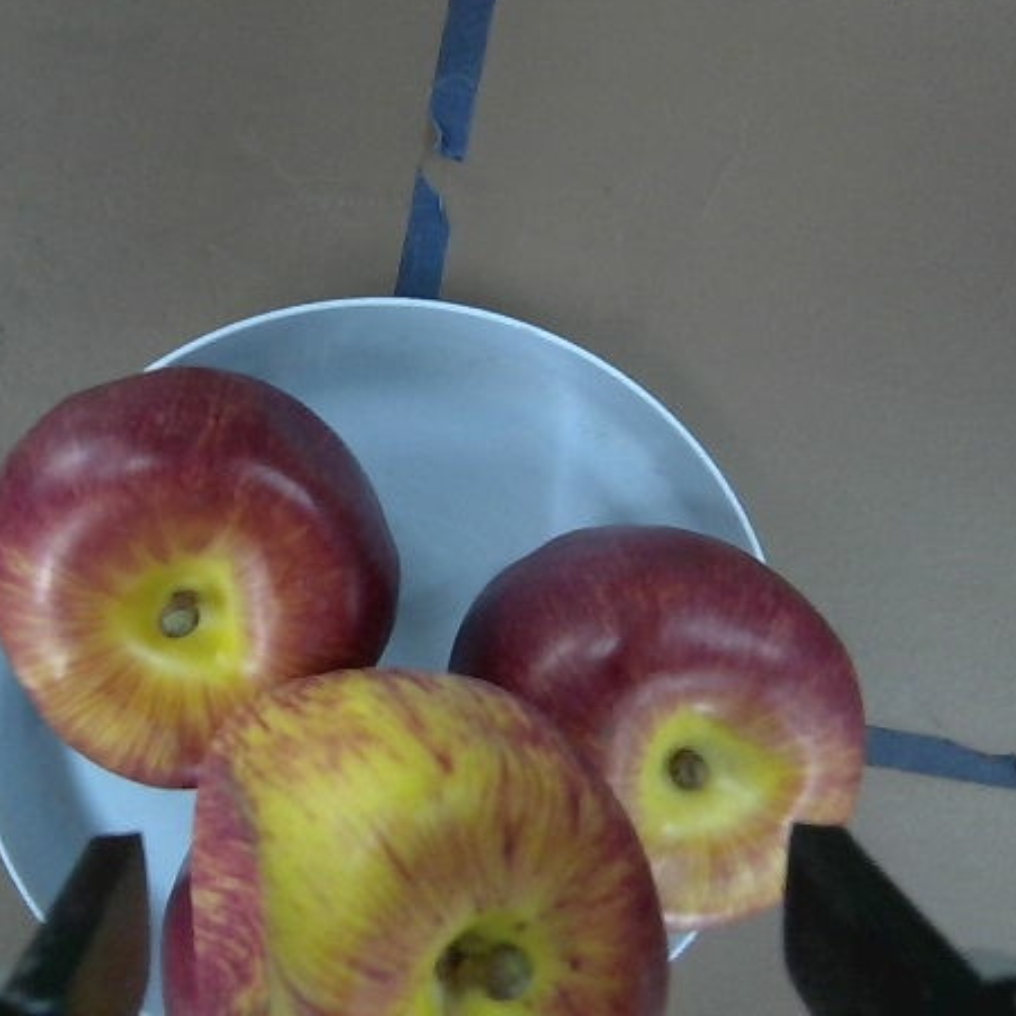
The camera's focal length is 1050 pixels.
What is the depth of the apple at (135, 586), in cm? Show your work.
Physical size ≈ 6.9 cm
Endpoints: (15, 668), (343, 447)
Size in the image = √((343 − 15)² + (668 − 447)²) = 396 px
Distance from the camera = focal length × physical size / size in the image = 1050 × 6.9 / 396 = 18.3 cm
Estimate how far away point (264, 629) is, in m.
0.178
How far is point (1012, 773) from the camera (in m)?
0.263
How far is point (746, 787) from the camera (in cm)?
18.6
